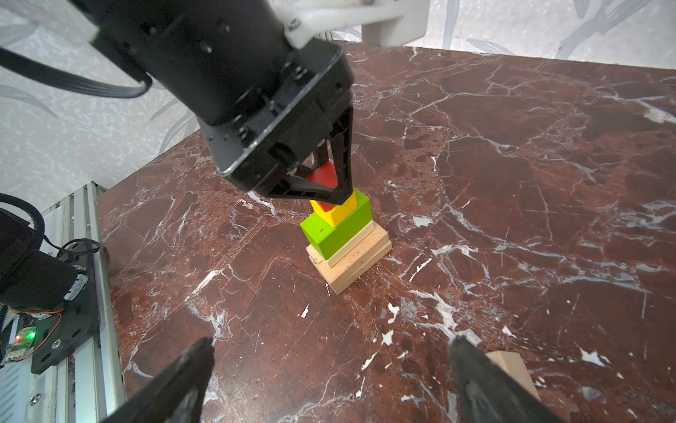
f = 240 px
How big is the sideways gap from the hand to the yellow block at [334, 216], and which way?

The side offset from the fingertips to the yellow block at [334, 216] works out to 0.7 cm right.

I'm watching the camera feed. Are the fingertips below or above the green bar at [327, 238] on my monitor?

In the photo, the fingertips are below the green bar at [327, 238].

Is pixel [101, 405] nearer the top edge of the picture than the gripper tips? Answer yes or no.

No.

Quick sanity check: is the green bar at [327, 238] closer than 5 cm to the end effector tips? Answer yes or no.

No.

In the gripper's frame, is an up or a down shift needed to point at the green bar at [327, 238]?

In the gripper's own frame, the vertical direction toward the green bar at [327, 238] is down.

